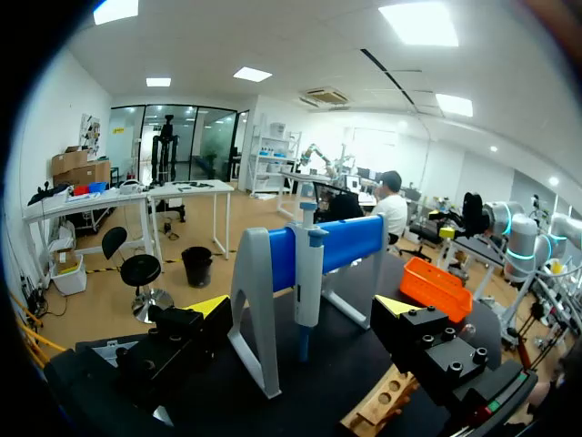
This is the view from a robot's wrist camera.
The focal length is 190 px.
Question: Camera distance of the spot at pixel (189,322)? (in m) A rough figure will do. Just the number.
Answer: 0.06

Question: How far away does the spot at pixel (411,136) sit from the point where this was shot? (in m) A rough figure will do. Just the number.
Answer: 4.29

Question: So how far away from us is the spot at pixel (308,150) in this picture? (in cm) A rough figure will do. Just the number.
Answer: 272

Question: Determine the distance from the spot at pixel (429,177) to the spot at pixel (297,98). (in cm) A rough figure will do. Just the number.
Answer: 392

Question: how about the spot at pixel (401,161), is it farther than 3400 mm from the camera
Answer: yes

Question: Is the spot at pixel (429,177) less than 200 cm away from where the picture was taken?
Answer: no

